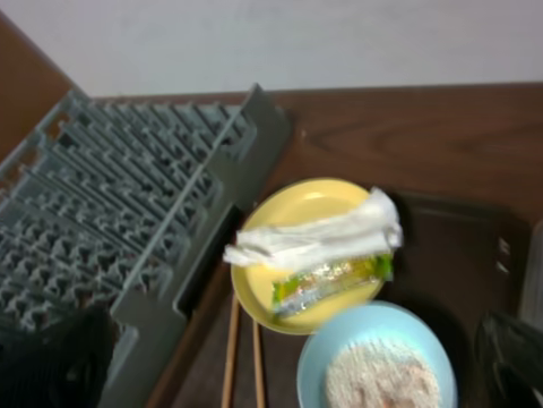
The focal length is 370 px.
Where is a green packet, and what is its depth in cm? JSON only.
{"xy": [313, 283], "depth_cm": 37.5}
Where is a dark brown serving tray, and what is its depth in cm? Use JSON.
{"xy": [459, 261], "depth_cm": 35.0}
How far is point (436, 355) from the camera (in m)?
0.29
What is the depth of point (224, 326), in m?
0.41
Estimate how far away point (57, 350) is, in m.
0.07
